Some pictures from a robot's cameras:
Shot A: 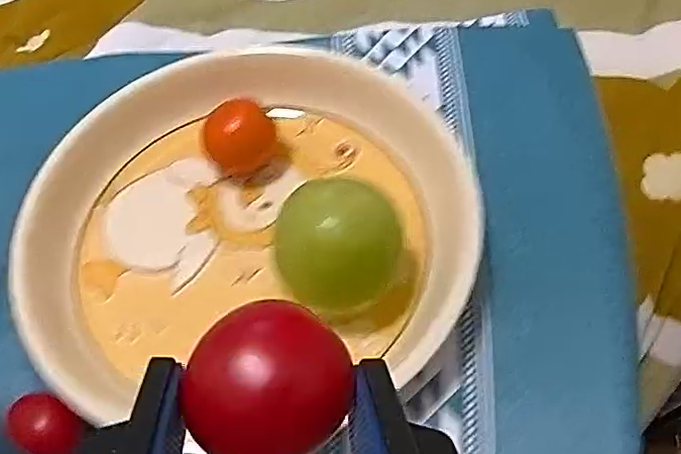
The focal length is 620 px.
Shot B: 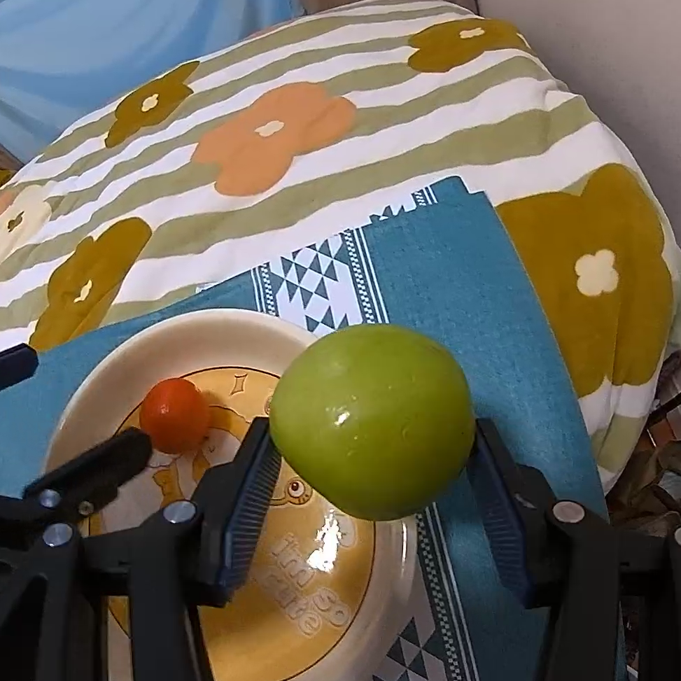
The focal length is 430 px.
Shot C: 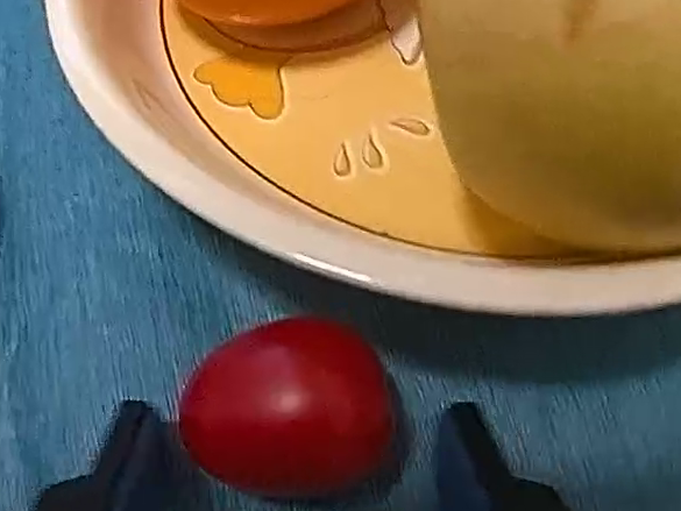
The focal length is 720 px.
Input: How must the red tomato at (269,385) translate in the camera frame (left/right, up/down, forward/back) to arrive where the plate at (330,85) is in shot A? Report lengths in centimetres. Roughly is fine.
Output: 3 centimetres to the right, then 10 centimetres up, then 19 centimetres forward.
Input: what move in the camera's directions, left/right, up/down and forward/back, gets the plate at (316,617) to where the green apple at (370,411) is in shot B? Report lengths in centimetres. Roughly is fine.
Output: 2 centimetres to the right, then 10 centimetres up, then 6 centimetres back.
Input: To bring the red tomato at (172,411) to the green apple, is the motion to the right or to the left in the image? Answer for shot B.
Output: Right.
